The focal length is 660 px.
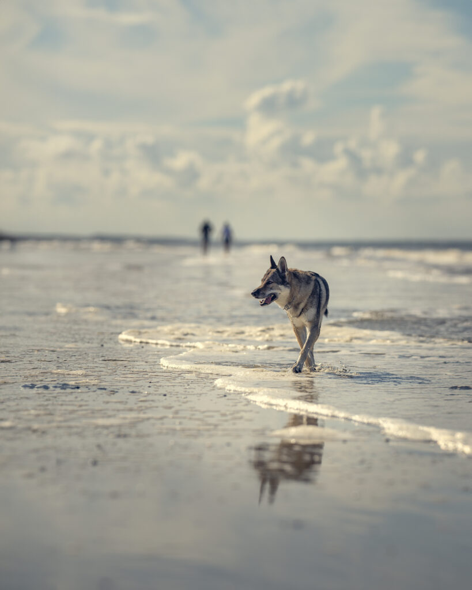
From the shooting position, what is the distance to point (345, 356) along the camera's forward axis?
871 centimetres

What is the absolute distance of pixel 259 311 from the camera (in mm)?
14086

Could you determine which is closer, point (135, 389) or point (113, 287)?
point (135, 389)

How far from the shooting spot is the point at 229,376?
7.09 meters

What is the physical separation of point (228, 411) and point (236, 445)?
98cm

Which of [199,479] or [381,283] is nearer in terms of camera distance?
[199,479]

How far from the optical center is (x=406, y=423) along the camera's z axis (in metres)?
5.14

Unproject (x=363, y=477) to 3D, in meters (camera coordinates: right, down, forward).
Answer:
(0.77, 1.10, 3.97)

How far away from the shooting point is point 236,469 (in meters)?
4.05

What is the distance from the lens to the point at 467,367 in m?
7.81

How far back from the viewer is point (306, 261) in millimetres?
43938

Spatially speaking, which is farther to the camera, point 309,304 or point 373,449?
point 309,304

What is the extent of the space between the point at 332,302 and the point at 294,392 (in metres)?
10.00

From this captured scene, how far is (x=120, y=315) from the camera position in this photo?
12.9m

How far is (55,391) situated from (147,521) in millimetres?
3099

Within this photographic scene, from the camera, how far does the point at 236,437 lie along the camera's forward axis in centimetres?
475

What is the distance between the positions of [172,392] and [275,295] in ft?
6.95

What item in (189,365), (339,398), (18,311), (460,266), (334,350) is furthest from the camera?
(460,266)

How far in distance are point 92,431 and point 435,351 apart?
18.7ft

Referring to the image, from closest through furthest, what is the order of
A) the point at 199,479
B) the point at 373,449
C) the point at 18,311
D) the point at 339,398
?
the point at 199,479, the point at 373,449, the point at 339,398, the point at 18,311

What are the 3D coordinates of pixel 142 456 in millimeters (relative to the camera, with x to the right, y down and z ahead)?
(-602, 1043, 4258)

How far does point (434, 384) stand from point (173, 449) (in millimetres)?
3440

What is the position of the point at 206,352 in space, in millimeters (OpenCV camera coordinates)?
(-393, 759, 8648)
